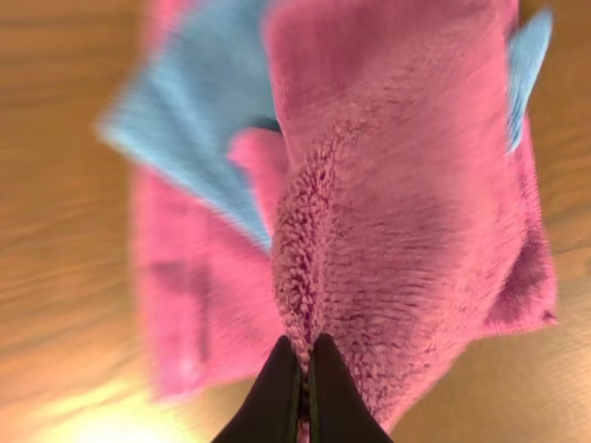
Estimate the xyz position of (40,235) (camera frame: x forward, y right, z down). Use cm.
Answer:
(24.5, -15.6, 0.9)

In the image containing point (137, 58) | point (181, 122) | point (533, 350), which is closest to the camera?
point (181, 122)

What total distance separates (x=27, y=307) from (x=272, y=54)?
0.702 feet

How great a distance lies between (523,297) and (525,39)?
170 mm

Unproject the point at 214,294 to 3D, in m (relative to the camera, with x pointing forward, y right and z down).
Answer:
(0.244, -0.049, 0.045)

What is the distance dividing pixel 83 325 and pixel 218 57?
0.183 m

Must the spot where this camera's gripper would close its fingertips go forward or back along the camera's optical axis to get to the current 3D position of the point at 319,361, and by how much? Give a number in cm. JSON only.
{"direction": "back", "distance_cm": 1.8}

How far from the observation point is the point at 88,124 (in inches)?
9.81

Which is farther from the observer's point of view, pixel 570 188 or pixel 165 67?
pixel 570 188

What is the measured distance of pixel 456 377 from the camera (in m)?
0.272

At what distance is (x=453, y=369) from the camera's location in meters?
0.271

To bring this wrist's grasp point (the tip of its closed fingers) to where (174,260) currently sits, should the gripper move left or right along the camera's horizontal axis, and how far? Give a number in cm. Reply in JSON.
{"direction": "left", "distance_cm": 7.4}

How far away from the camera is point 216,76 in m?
0.237

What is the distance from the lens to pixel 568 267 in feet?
0.930

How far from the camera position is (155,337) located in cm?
23.9

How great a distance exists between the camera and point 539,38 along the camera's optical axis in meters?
0.262

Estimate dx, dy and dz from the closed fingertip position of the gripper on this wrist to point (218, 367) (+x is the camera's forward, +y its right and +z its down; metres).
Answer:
(0.149, -0.048, 0.055)

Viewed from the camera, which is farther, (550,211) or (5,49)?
(550,211)

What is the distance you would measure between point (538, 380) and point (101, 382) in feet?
0.964

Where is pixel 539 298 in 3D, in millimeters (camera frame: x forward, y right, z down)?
(252, 157, 49)

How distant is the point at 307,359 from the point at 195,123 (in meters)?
0.183

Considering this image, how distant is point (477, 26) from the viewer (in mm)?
245

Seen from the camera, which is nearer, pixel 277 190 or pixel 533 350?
pixel 277 190

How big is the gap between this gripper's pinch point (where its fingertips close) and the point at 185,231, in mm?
166

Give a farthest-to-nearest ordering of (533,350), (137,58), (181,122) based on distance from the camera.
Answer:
(533,350), (137,58), (181,122)

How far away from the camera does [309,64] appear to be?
244 mm

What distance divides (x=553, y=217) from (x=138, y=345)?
297 millimetres
